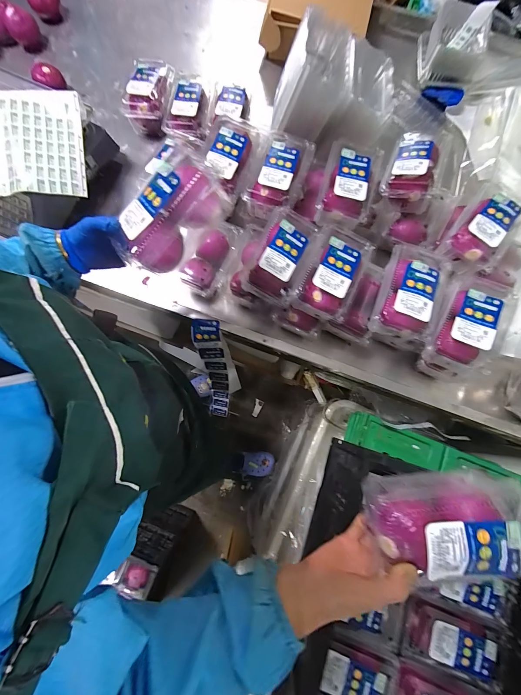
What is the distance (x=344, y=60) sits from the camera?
559 mm

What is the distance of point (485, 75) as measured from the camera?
70.8 centimetres

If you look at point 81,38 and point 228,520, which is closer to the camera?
point 81,38

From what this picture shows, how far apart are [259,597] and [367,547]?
6.12 inches

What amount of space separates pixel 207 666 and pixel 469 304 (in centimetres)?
59.9

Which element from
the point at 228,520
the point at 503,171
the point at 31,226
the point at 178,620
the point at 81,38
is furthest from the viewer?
the point at 228,520

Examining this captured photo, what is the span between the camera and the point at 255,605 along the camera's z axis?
0.957ft

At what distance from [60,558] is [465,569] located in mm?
368

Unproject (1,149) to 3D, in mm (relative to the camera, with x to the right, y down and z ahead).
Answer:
(-515, -394, 542)

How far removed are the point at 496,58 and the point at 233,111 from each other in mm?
759

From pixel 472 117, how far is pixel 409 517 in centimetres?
99.6

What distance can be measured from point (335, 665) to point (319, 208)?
837 millimetres

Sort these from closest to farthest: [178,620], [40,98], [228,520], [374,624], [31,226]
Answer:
1. [178,620]
2. [31,226]
3. [374,624]
4. [40,98]
5. [228,520]

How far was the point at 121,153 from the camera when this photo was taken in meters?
0.708

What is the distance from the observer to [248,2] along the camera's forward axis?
2.645ft

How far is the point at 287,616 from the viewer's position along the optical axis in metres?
0.289

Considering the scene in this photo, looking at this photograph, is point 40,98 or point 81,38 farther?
point 81,38

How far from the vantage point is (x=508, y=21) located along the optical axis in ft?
2.467

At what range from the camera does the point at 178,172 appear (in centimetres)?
34.5

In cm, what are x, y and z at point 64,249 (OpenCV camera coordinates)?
(-29.0, -14.4, 40.2)

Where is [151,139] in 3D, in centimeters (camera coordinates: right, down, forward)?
(-29.1, -55.3, 72.5)

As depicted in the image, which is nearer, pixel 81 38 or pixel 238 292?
pixel 238 292

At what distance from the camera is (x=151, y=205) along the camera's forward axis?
348 mm
